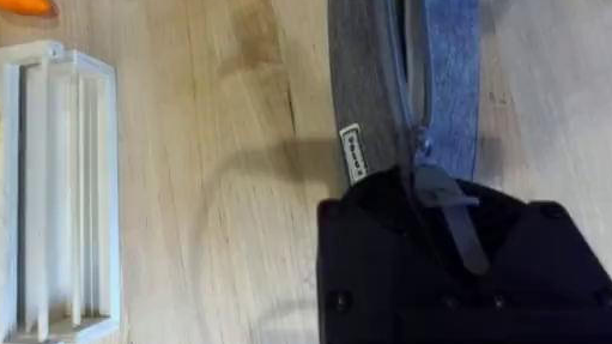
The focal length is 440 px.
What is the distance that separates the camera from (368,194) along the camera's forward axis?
0.16 metres

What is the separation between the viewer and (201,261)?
0.981 feet

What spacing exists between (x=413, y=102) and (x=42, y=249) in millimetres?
242

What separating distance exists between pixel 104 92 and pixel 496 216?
0.27 meters

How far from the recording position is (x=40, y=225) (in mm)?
275

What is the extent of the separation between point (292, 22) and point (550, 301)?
9.37 inches

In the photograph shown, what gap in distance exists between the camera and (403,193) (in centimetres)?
16.2

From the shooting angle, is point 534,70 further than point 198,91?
No

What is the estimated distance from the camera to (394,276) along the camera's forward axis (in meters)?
0.13

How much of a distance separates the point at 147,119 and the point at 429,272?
0.810ft

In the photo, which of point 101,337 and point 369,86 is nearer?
point 369,86

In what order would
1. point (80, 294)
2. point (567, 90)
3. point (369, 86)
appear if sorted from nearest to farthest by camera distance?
1. point (369, 86)
2. point (567, 90)
3. point (80, 294)

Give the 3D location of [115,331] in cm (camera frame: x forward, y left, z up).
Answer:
(30.8, 13.3, -11.1)

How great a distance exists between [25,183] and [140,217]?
73 millimetres

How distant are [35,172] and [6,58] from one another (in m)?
0.07

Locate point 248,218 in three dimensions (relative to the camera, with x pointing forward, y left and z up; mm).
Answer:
(294, 39, -31)

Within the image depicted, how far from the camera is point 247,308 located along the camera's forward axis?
0.956ft

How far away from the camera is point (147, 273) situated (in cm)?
30.6

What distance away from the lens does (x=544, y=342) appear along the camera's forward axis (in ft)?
0.31

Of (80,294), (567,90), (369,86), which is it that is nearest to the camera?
(369,86)

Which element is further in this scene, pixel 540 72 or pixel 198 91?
pixel 198 91

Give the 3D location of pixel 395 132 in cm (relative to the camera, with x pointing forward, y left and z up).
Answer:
(19.0, -3.9, 1.7)

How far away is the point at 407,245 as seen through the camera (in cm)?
13.7
